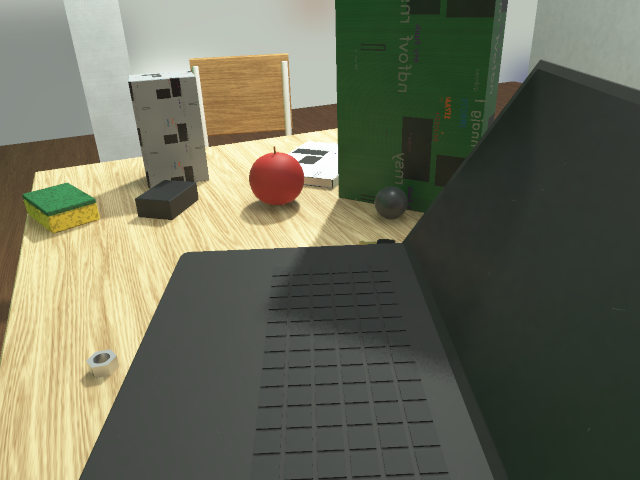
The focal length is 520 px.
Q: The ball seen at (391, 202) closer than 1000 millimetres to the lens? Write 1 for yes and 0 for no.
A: 1
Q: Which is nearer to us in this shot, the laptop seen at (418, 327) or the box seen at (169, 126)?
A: Looks like the laptop.
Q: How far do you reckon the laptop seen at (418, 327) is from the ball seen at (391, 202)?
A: It's about 225 millimetres.
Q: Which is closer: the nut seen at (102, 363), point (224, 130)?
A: Looks like the nut seen at (102, 363).
